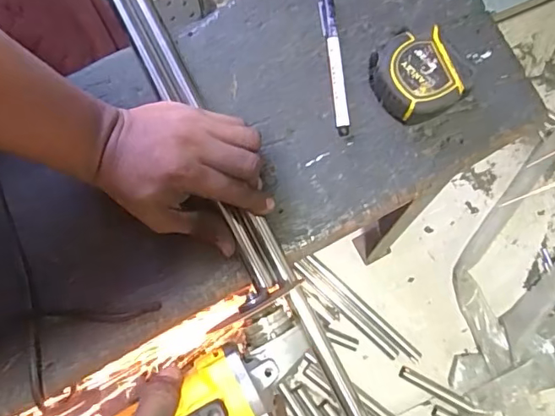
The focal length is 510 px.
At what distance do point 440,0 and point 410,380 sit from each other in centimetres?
58.8

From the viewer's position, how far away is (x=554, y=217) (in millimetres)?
849

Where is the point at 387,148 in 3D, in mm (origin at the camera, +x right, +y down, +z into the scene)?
(102, -55, 471)

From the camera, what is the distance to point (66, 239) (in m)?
0.473

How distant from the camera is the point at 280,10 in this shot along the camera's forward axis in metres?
0.482

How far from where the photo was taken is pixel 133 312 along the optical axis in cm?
45.0

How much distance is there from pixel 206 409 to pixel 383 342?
520mm

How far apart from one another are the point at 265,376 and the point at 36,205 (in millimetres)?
269

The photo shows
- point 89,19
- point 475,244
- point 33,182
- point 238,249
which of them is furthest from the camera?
point 475,244

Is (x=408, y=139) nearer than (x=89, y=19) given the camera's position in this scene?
Yes

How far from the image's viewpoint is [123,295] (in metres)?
0.456

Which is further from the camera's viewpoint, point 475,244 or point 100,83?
point 475,244

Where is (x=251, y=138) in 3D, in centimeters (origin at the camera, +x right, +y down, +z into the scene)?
(-2.1, -5.6, 40.8)

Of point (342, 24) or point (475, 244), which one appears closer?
point (342, 24)

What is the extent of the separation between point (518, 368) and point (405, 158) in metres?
0.505

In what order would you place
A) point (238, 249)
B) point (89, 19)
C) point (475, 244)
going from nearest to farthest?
1. point (238, 249)
2. point (89, 19)
3. point (475, 244)

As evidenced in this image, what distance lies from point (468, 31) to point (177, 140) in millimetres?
297

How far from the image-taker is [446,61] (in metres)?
0.432

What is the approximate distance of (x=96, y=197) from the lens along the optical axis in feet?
1.624

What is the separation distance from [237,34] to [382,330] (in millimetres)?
552

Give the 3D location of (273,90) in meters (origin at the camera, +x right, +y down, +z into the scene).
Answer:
(-0.004, -0.109, 0.476)

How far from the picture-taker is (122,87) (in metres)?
0.477

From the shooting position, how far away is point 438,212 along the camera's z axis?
0.859 m
